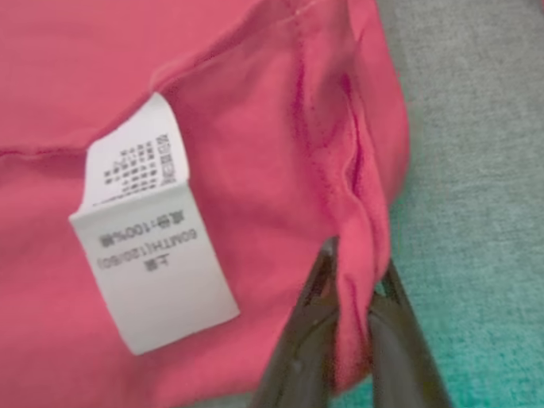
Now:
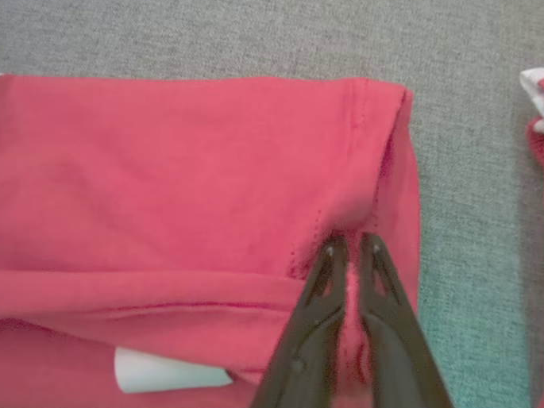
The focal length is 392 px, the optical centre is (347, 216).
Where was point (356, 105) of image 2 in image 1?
out of view
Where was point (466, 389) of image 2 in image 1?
[479, 14]
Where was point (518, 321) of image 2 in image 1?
out of view
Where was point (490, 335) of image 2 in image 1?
out of view
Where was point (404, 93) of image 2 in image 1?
out of view
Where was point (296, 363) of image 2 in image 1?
on the gripper
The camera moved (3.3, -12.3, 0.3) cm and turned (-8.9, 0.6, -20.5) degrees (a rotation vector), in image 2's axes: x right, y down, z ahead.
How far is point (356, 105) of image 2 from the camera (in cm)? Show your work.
Match in image 1: out of view, so can't triangulate
Estimated depth: about 12.3 cm
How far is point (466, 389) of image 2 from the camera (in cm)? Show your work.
Match in image 1: (479, 14)
Lens distortion: small
Without the rotation = (479, 14) rotated by (8.9, -0.6, 20.5) degrees = (565, -2)
Disparity in y = -2 - 389 = -391 px
Pixels from centre = -2 - 216 = -218 px
Depth = (focal length * move down - pixels from centre * move ahead) / disparity = (392 * (-12.3) - (-218) * 0.3) / (-391) = (-4821.6 - (-65.4)) / (-391) = -4756.2 / (-391) = 12.2 cm
